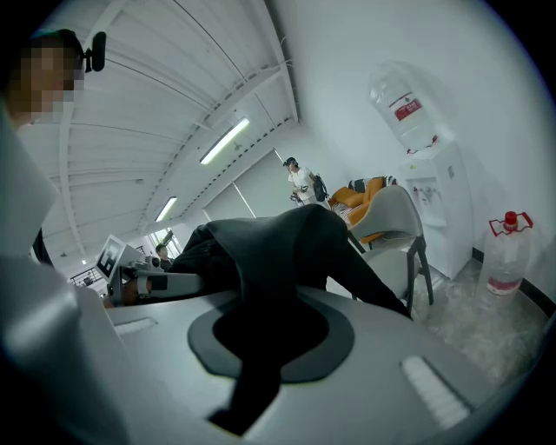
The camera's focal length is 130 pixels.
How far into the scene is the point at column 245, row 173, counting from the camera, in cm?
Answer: roughly 398.1 centimeters
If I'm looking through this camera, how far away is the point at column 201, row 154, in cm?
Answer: roughly 243.5 centimeters
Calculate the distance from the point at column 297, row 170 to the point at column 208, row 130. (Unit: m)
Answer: roughly 1.704 meters
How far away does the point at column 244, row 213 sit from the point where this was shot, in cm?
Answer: roughly 436.4 centimeters
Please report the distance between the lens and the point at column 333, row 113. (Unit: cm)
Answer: roughly 147.4 centimeters
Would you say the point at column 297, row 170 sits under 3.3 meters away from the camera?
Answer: yes
